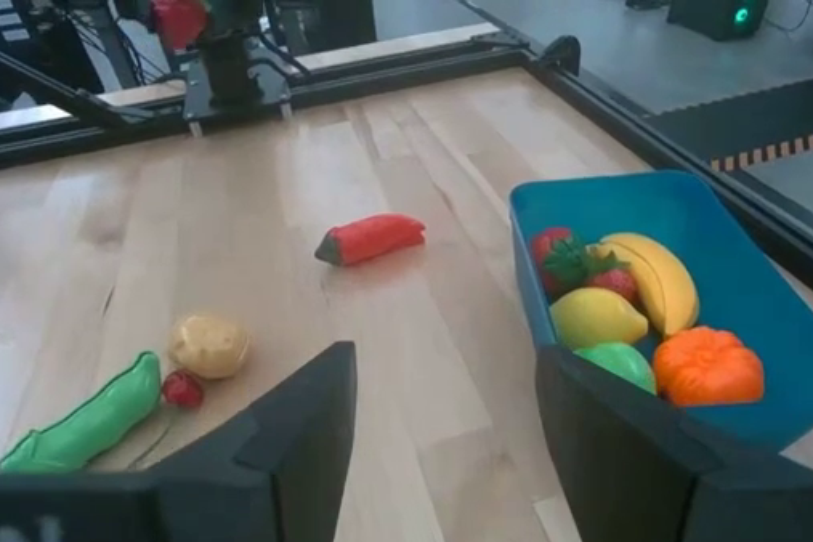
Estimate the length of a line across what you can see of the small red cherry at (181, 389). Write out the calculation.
Physical size: about 2.3 cm
Edge pixels: (162, 389), (202, 389)
Size in the image = 202 - 162 = 40 px
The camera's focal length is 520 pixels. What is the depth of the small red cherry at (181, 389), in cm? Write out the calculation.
Distance = focal length * physical size / size in the image = 520 * 2.3 / 40 = 29.9 cm
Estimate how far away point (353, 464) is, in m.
0.285
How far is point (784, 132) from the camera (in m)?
2.028
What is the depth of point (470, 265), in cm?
39.8
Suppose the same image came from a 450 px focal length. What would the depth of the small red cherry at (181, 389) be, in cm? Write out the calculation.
Distance = focal length * physical size / size in the image = 450 * 2.3 / 40 = 25.9 cm
